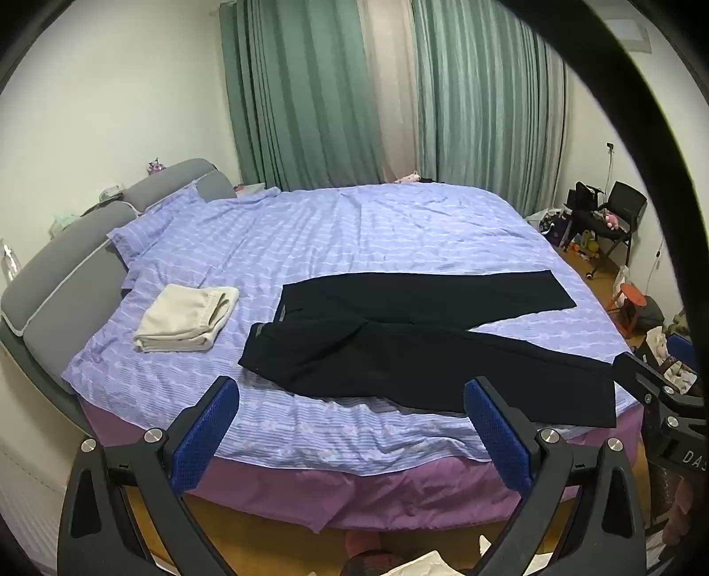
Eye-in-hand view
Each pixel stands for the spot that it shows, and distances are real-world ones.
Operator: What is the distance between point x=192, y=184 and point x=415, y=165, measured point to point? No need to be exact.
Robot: Approx. 1.9 m
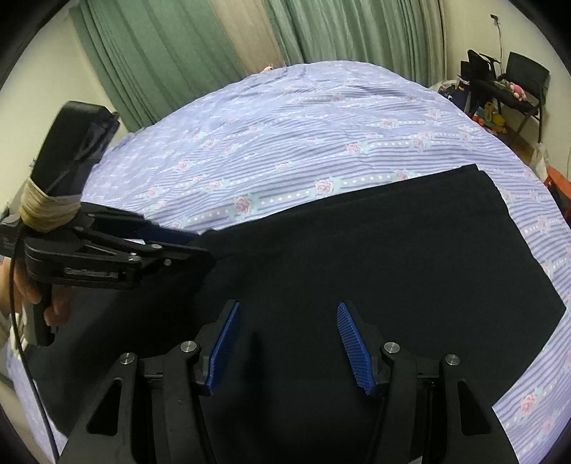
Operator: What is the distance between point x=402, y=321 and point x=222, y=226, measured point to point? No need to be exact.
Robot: Approx. 0.2 m
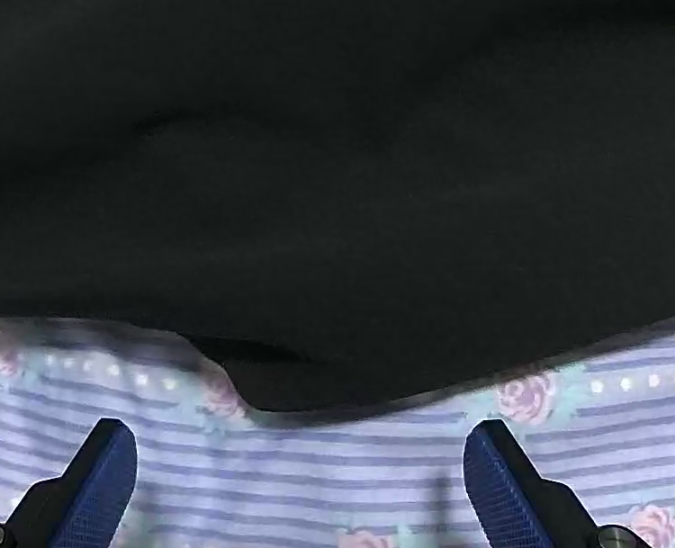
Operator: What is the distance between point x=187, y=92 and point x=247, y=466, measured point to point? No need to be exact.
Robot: Approx. 0.1 m
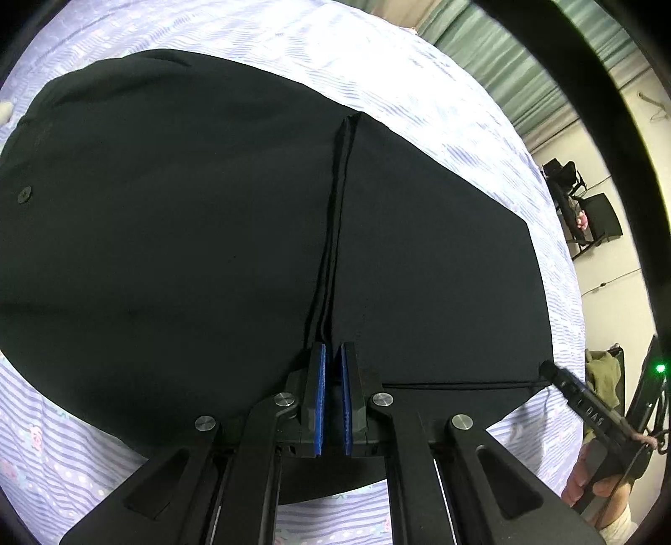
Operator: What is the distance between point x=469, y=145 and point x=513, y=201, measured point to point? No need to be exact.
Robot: Approx. 0.1 m
